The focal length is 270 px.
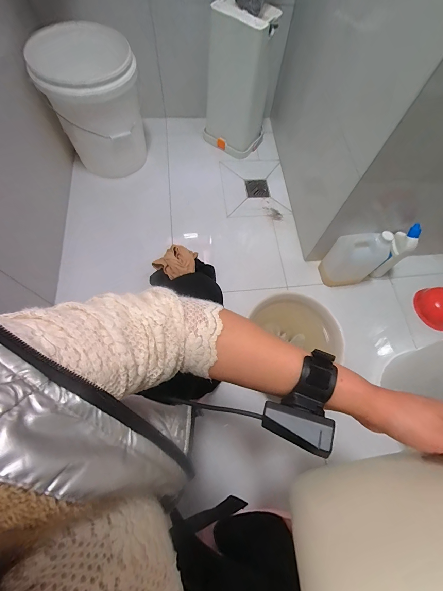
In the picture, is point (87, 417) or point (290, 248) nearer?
point (87, 417)

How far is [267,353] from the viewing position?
0.277 m

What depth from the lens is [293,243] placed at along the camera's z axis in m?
1.122

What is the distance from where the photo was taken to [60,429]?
0.443 feet

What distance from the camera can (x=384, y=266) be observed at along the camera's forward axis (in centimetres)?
92.9

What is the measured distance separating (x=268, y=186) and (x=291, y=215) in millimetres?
170

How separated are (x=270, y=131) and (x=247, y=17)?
16.53 inches

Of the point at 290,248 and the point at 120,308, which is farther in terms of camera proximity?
the point at 290,248

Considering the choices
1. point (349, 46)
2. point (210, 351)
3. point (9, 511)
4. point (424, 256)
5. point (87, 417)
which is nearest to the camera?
point (9, 511)

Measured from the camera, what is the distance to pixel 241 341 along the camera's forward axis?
0.897 feet

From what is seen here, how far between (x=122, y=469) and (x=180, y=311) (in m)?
0.140

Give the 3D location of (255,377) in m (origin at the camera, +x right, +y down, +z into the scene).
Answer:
(0.036, 0.085, 0.280)

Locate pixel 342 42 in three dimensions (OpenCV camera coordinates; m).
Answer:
(0.408, -0.849, 0.899)

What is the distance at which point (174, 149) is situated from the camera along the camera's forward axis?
3.942 feet

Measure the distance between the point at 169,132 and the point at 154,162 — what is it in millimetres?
191

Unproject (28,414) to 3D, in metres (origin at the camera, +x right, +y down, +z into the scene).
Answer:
(-0.090, 0.056, 0.128)

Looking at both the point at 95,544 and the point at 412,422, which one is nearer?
the point at 95,544

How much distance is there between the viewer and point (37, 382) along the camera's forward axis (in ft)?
0.457

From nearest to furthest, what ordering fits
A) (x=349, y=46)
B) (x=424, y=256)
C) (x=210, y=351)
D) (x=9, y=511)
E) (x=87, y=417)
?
1. (x=9, y=511)
2. (x=87, y=417)
3. (x=210, y=351)
4. (x=349, y=46)
5. (x=424, y=256)

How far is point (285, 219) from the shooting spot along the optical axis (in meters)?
1.108

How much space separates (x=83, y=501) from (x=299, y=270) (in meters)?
1.089

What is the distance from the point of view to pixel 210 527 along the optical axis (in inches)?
26.03

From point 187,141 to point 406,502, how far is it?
4.442ft
